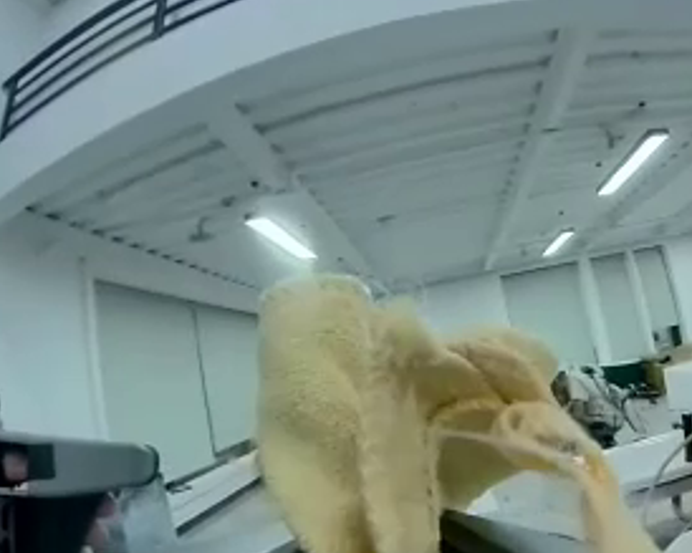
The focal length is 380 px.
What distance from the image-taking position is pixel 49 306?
2702 mm

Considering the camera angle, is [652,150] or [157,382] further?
[157,382]

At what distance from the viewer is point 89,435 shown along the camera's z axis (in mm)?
2698

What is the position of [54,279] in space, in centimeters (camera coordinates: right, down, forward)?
(-242.4, -2.2, 281.0)

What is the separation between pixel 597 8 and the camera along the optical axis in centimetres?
129.4

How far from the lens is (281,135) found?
2474 mm

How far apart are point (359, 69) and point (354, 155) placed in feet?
2.840

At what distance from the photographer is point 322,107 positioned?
2.283 m

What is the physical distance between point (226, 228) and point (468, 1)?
292.0 cm

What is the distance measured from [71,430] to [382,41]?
132.31 inches

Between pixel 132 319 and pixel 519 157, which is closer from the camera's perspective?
pixel 519 157

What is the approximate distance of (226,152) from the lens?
2539 mm

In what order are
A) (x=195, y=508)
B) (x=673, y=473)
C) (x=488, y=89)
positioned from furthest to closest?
(x=195, y=508), (x=488, y=89), (x=673, y=473)

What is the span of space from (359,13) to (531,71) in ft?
4.151

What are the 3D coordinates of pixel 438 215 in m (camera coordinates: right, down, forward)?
(1.039, -0.704, 4.220)

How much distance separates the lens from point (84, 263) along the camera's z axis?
10.283ft

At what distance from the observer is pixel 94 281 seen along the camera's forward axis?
10.754 ft

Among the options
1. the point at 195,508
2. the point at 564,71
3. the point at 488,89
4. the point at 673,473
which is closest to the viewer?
the point at 673,473

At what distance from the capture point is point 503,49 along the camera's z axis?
190.8cm

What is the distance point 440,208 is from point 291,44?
9.188ft

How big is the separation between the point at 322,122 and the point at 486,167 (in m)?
1.657

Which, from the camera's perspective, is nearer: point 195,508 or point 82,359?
point 82,359

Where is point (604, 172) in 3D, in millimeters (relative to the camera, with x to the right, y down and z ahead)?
(2793, -1202, 3537)
